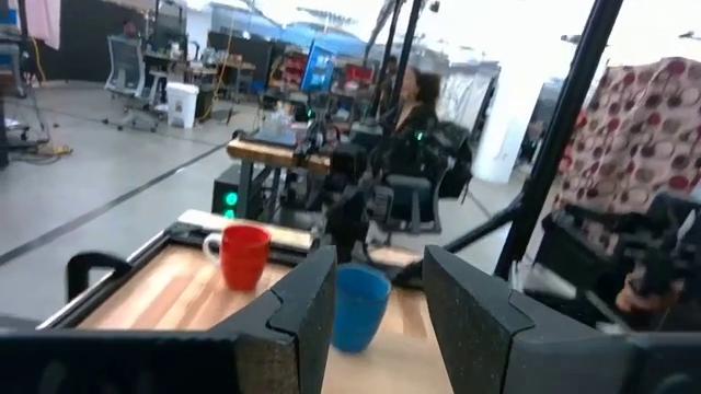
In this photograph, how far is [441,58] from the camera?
4.842 metres

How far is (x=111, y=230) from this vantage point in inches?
93.61

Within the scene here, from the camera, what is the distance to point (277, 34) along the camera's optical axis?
4.979m

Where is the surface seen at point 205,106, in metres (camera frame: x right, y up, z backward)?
(-2.337, 1.482, -5.605)

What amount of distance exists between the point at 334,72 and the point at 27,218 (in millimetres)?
2467

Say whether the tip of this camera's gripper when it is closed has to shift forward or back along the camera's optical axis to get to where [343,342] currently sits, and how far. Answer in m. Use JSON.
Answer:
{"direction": "forward", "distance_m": 0.380}

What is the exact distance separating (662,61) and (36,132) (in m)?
5.254

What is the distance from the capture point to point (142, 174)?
342.8 centimetres

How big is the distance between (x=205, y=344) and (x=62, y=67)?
6564 millimetres

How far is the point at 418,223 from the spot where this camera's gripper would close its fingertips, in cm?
193.0

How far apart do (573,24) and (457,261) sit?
19.489 ft

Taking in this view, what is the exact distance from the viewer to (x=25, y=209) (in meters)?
2.403

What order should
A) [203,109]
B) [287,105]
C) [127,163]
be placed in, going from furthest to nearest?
1. [203,109]
2. [127,163]
3. [287,105]

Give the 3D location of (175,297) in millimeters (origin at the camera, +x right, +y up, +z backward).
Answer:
(-304, -167, -606)

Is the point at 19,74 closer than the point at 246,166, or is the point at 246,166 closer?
the point at 246,166

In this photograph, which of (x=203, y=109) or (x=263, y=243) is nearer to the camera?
(x=263, y=243)

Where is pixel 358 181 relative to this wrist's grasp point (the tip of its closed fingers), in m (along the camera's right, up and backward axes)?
(0.000, 0.051, -0.492)

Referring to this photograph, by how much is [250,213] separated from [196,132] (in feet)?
12.486

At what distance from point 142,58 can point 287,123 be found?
3964 millimetres

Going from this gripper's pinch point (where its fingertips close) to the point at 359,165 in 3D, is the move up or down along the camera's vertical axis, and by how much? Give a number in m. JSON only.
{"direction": "up", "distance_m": 0.076}

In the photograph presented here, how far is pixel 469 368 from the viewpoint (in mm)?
76

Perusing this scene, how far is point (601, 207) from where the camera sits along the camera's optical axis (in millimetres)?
2540

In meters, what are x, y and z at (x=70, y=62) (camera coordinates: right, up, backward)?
(-3.933, 1.914, -4.892)

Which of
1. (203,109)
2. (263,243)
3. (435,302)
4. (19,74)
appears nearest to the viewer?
(435,302)

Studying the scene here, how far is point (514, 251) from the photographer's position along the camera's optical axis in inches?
29.68

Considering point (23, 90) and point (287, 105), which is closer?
point (287, 105)

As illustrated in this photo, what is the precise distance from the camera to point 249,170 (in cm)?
181.8
